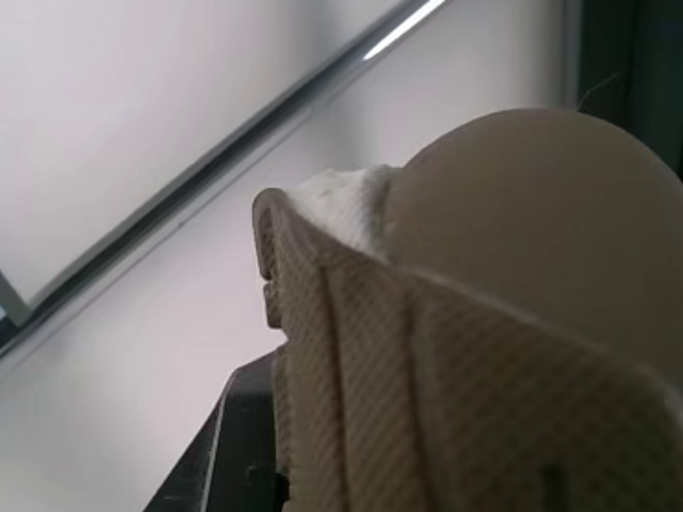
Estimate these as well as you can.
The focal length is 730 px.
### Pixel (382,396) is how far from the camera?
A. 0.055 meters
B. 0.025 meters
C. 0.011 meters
A. 0.055 meters

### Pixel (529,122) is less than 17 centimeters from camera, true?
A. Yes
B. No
A. Yes

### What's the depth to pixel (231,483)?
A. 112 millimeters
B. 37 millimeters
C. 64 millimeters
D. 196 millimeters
C. 64 millimeters

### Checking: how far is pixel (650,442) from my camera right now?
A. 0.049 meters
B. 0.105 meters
A. 0.049 meters

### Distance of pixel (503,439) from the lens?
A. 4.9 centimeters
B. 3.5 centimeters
A. 4.9 centimeters

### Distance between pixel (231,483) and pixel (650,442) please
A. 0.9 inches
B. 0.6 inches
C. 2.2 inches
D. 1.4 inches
D. 1.4 inches

